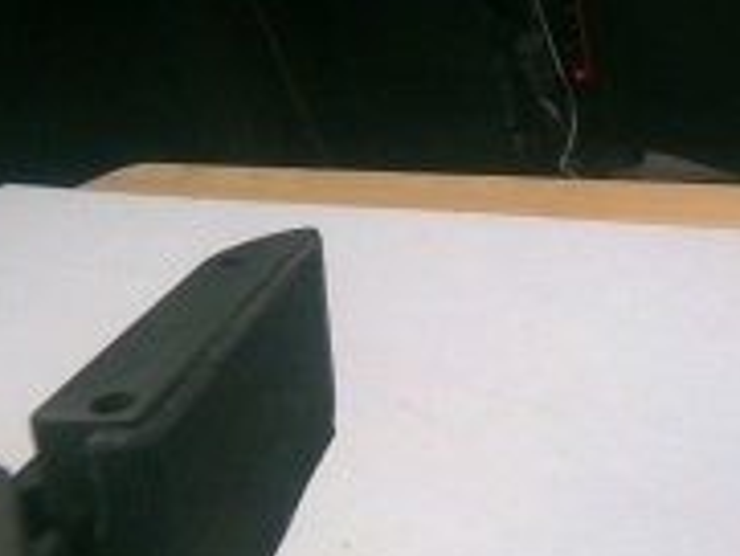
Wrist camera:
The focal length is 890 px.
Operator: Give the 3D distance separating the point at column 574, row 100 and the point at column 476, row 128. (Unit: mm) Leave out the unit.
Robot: 430
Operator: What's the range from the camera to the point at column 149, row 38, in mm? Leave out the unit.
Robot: 1693
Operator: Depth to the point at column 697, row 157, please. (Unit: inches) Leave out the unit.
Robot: 81.3
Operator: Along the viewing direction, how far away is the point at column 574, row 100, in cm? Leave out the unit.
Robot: 209.8
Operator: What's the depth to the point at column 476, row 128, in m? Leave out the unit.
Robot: 1.795
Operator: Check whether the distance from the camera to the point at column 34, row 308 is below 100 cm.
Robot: yep
